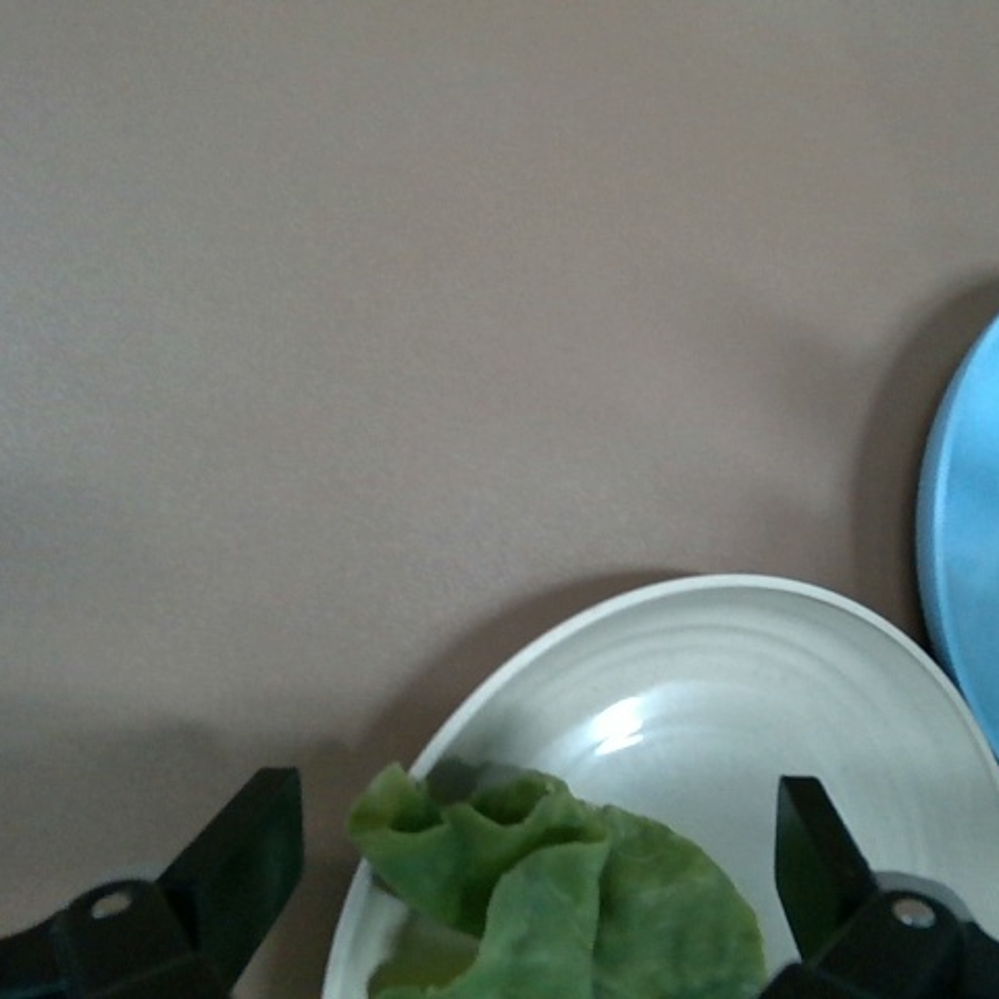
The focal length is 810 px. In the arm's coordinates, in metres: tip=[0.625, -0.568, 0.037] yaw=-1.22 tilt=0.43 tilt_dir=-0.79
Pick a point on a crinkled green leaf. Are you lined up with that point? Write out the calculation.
Crinkled green leaf: at (554, 893)
Where the gripper would land: (515, 793)
Gap right in the image ≈ 0.005 m
Gap up in the image ≈ -0.020 m
Image right, in the arm's axes = (cos(yaw), sin(yaw)) = (cos(-1.22), sin(-1.22)) = (0.344, -0.939)
Image up, in the arm's axes = (-sin(yaw), cos(yaw)) = (0.939, 0.344)
Move = gap right * image right + gap up * image up = 0.005 * (0.344, -0.939) + (-0.020) * (0.939, 0.344) = (-0.017, -0.012) m
Target = tip + move = (0.625, -0.568) + (-0.017, -0.012) = (0.608, -0.580) m
Length of the move = sqrt((-0.017)^2 + (-0.012)^2) = 0.021 m
Lined up (within 0.02 m)? 0.021 >= 0.02, so no
